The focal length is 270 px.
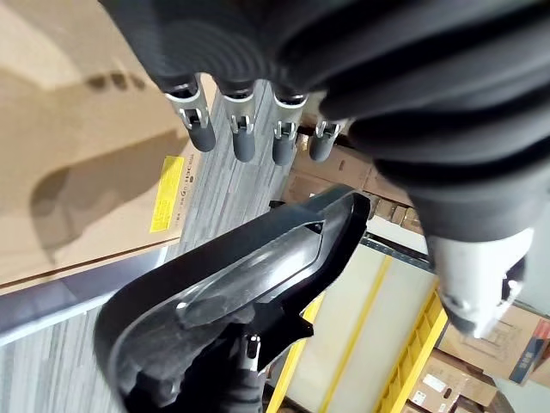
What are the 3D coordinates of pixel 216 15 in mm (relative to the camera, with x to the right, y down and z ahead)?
(-14, -46, 60)

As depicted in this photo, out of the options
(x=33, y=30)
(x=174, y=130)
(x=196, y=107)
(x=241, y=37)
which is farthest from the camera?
(x=174, y=130)

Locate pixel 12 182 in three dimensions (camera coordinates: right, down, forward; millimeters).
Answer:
(-200, -29, 200)

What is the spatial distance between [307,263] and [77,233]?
0.781 feet

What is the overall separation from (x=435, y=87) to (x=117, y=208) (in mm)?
312

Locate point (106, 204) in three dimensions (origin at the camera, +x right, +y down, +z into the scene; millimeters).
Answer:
(-177, -18, 275)

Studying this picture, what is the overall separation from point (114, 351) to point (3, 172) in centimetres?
15.7

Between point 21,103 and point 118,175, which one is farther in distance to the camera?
point 118,175

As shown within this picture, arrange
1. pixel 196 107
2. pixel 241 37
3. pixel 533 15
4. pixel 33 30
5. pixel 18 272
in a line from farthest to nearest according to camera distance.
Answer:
pixel 18 272
pixel 33 30
pixel 196 107
pixel 241 37
pixel 533 15

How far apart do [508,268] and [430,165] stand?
0.168ft

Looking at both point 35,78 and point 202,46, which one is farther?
point 35,78

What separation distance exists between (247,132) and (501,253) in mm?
129

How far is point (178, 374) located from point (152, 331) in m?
0.073

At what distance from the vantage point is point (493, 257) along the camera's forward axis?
0.082m

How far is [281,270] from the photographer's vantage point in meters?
0.286

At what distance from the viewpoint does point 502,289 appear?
0.339 feet

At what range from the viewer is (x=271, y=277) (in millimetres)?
282

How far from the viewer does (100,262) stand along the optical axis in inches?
11.92

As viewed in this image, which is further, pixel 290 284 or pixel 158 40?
pixel 290 284

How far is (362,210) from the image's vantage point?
33.3cm

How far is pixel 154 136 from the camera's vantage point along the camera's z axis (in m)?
0.287

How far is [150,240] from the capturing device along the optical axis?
1.155 ft

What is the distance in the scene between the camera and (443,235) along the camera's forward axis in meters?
0.083
